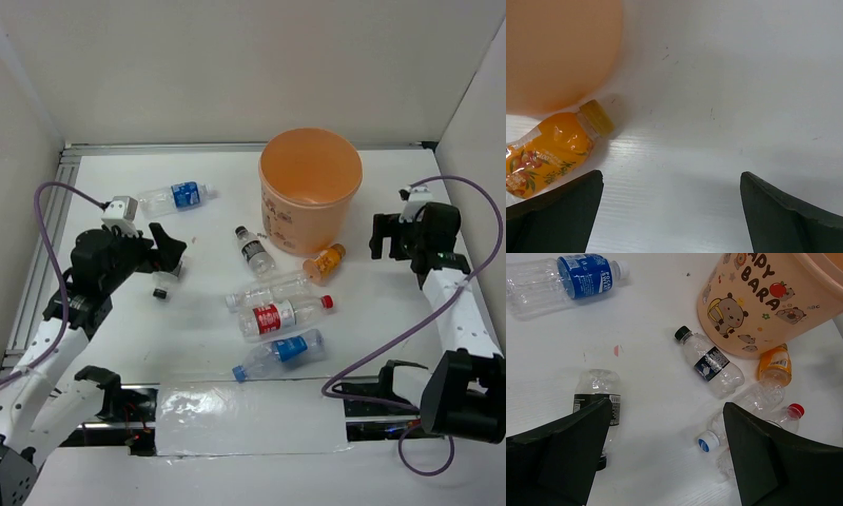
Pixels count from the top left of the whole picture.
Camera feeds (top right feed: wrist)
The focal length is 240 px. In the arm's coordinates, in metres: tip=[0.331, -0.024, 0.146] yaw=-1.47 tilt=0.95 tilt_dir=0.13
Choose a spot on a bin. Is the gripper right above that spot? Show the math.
Bin: pixel (545, 49)
Going straight down, the gripper lands at: (678, 170)
Gap right in the picture ≈ -0.088 m
Gap up in the picture ≈ 0.085 m
Picture right, in the arm's axes = (cos(yaw), sin(yaw)) = (cos(-1.47), sin(-1.47)) = (0.101, -0.995)
Picture up, in the arm's axes = (-sin(yaw), cos(yaw)) = (0.995, 0.101)
Move = gap right × picture right + gap up × picture up = -0.088 × (0.101, -0.995) + 0.085 × (0.995, 0.101) = (0.076, 0.096) m
New position = tip + move = (0.331, -0.024) + (0.076, 0.096) = (0.407, 0.072) m
Length of the move = √(0.076² + 0.096²) = 0.122 m
Lined up (within 0.02 m)? 0.122 ≥ 0.02, so no
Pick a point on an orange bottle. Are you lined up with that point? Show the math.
Orange bottle: pixel (542, 153)
Going straight down, the gripper lands at: (678, 170)
Gap right in the picture ≈ -0.125 m
Gap up in the picture ≈ 0.016 m
Picture right, in the arm's axes = (cos(yaw), sin(yaw)) = (cos(-1.47), sin(-1.47)) = (0.101, -0.995)
Picture up, in the arm's axes = (-sin(yaw), cos(yaw)) = (0.995, 0.101)
Move = gap right × picture right + gap up × picture up = -0.125 × (0.101, -0.995) + 0.016 × (0.995, 0.101) = (0.003, 0.126) m
New position = tip + move = (0.331, -0.024) + (0.003, 0.126) = (0.334, 0.102) m
Length of the move = √(0.003² + 0.126²) = 0.126 m
Lined up (within 0.02 m)? 0.126 ≥ 0.02, so no
